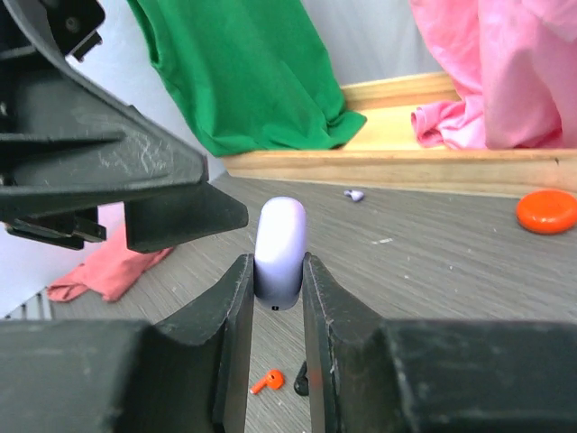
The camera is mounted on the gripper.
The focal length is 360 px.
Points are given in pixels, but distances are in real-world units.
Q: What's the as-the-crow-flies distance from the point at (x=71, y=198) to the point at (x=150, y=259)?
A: About 45.7 centimeters.
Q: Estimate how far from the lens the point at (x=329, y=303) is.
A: 9.1 centimeters from the camera.
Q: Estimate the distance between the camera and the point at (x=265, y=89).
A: The camera is 61.1 centimeters from the point at (x=265, y=89).
